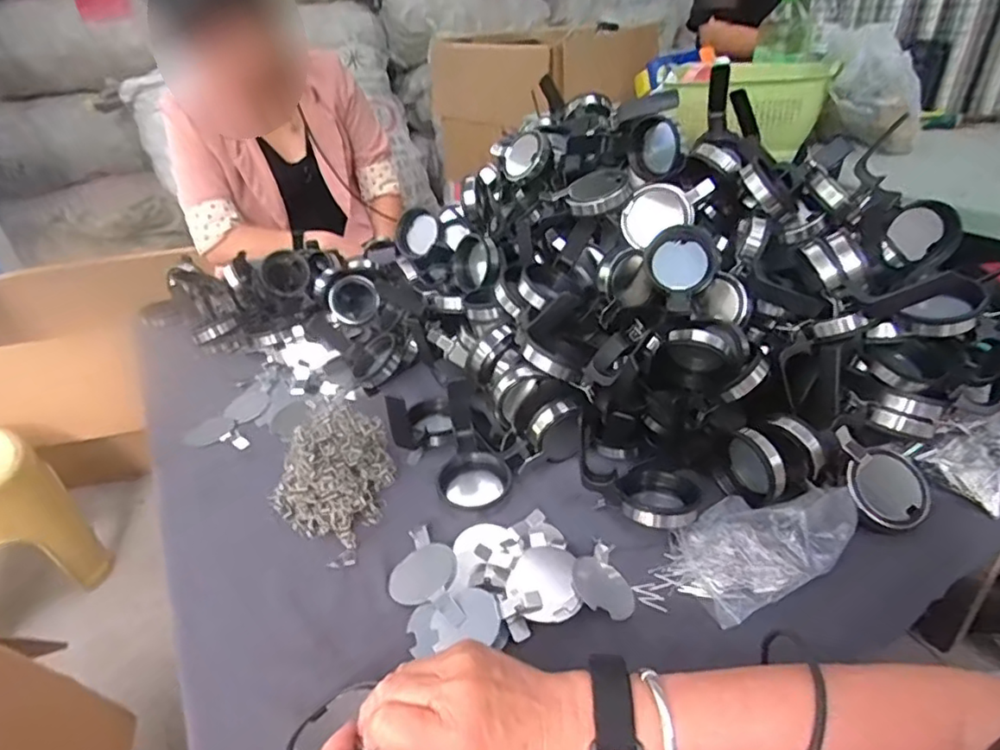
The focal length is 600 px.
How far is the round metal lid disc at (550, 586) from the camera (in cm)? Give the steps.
Edge pixels: (544, 546), (544, 623)
Real size ≈ 6.0 cm
Size in the image = 623 - 546 = 77 px
Depth = focal length · real size / size in the image = 600 · 6.0 / 77 = 46.8 cm
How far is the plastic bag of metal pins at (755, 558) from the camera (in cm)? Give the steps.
Edge pixels: (679, 592), (848, 492)
Real size ≈ 16.2 cm
Size in the image = √((848 - 679)² + (592 - 492)²) = 196 px
Depth = focal length · real size / size in the image = 600 · 16.2 / 196 = 49.6 cm
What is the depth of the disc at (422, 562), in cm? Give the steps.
Edge pixels: (427, 526), (392, 599)
Real size ≈ 6.8 cm
Size in the image = √((427 - 392)² + (599 - 526)²) = 81 px
Depth = focal length · real size / size in the image = 600 · 6.8 / 81 = 50.4 cm
